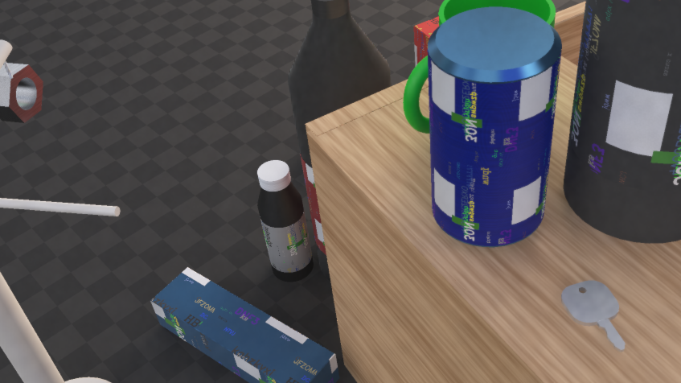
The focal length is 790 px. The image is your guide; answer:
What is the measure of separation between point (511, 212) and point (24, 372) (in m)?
0.416

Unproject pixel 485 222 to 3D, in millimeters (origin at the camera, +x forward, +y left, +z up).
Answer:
(439, -80, -17)

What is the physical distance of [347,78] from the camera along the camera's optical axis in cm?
64.3

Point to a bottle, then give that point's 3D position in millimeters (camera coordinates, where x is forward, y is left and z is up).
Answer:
(284, 223), at (764, 54, -31)

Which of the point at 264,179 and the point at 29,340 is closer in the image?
the point at 29,340

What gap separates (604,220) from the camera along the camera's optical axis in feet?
1.482

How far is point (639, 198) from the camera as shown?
428 millimetres

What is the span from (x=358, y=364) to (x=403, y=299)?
192 millimetres

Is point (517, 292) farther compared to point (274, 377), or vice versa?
point (274, 377)

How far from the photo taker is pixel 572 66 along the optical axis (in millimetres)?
579

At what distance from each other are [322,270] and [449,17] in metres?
0.383

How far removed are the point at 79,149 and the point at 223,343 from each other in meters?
0.423

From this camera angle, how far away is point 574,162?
45.4cm

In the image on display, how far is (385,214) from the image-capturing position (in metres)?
0.486

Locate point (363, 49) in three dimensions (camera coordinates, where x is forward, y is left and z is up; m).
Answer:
(0.647, -0.019, 0.115)

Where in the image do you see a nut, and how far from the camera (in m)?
[15,93], 0.590 m

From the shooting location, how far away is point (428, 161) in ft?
1.699

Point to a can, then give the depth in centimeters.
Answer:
(491, 123), 39.2 centimeters

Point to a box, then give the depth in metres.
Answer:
(244,338), 0.725 metres

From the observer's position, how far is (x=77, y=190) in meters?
0.963

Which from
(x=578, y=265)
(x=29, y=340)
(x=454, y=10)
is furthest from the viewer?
(x=29, y=340)
